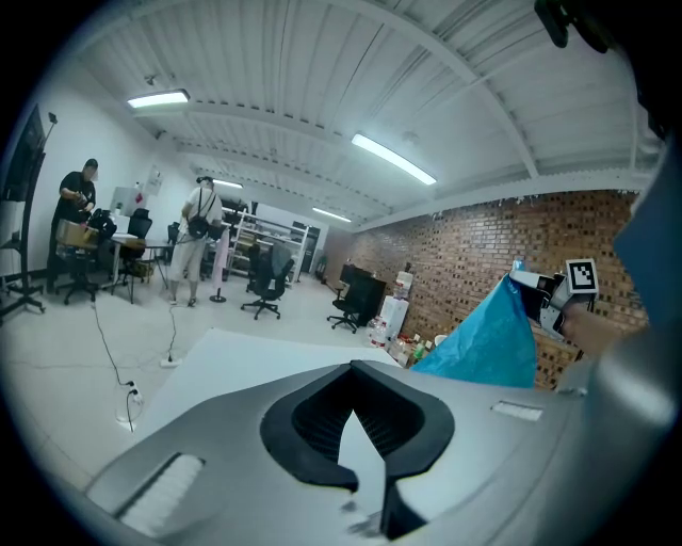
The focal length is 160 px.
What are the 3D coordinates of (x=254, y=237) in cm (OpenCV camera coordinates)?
(-256.2, -109.5, 414.7)

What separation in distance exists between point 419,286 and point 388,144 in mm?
2126

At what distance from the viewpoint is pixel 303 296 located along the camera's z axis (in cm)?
413.8

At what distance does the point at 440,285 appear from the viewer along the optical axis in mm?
2055

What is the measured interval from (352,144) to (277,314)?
2.857 m

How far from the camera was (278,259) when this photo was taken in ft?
7.109

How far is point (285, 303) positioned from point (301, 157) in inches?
113.52

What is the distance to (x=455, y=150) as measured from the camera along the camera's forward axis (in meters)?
1.432

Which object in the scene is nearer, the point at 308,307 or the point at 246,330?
the point at 246,330

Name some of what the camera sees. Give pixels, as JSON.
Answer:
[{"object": "bag", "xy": [485, 347]}]

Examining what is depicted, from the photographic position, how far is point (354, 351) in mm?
700

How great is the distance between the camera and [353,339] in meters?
2.454

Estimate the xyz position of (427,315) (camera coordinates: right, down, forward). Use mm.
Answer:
(1199, 567, 2137)

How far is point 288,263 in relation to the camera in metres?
2.295

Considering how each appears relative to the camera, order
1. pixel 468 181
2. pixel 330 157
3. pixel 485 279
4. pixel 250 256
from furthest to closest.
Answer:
pixel 250 256 > pixel 330 157 > pixel 468 181 > pixel 485 279

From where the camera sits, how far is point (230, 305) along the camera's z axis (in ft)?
7.415

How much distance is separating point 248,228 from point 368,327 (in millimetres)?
4122

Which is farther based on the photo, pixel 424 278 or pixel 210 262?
pixel 210 262
